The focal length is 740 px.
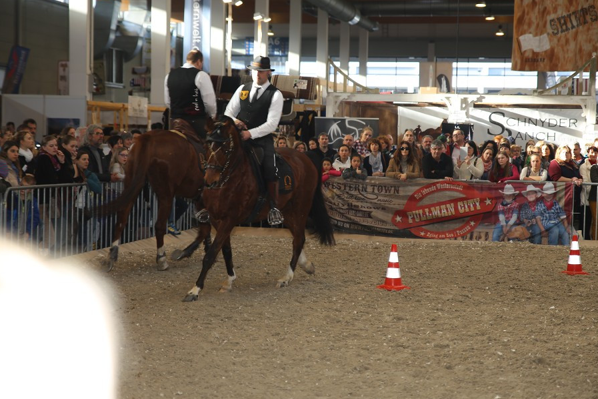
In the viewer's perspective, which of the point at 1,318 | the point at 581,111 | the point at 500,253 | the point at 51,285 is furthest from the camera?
the point at 581,111

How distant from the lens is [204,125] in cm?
959

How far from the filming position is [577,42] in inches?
717

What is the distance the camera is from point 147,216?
457 inches

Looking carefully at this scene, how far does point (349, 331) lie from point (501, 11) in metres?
30.0

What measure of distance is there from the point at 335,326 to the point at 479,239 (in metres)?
6.34

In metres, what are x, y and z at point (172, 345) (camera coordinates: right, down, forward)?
(-0.99, 1.14, 5.81)

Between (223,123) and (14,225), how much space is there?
2.89 m

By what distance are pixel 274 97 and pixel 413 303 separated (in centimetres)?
265

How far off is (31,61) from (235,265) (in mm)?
23595

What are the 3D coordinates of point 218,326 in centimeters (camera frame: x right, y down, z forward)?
(-70, 110, 649)

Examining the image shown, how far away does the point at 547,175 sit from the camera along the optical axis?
12527 mm

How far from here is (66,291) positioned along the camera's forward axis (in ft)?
25.4

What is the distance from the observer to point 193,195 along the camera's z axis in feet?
31.2

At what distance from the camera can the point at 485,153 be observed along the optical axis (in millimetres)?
12847

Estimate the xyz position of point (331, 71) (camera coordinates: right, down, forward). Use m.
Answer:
(1.79, -7.13, 41.49)

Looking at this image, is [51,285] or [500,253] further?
[500,253]

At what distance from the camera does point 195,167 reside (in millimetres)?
9228

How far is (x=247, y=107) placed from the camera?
322 inches

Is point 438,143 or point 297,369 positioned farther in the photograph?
point 438,143

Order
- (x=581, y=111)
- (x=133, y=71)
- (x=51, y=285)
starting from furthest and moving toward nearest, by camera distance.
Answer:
(x=133, y=71)
(x=581, y=111)
(x=51, y=285)

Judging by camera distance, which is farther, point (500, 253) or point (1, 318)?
point (500, 253)

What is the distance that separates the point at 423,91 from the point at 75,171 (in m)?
15.8
